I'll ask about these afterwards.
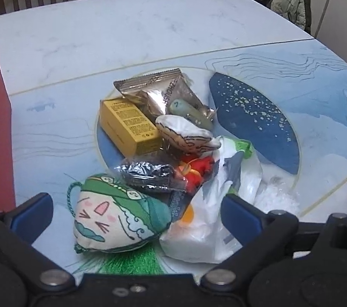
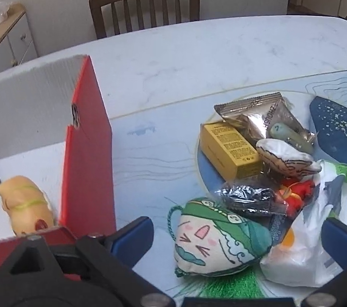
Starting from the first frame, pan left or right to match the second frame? left
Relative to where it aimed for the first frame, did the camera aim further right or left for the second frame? left
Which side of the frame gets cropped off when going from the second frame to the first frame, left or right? left
